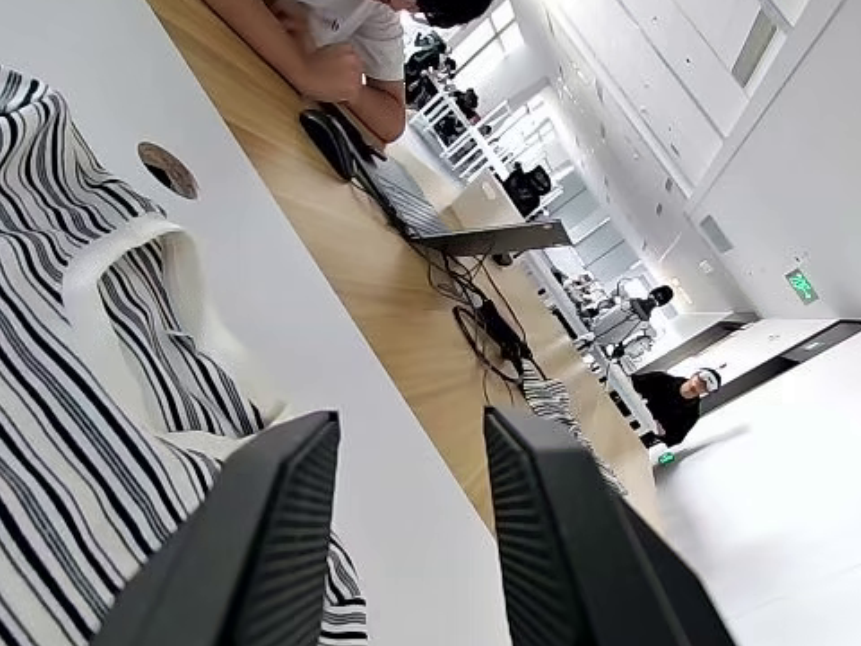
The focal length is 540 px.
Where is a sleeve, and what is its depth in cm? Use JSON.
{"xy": [379, 45], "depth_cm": 83.8}
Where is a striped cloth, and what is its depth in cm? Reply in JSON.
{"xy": [17, 494], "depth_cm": 16.8}
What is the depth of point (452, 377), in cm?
61.1
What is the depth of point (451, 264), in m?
0.84
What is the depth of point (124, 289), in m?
0.25
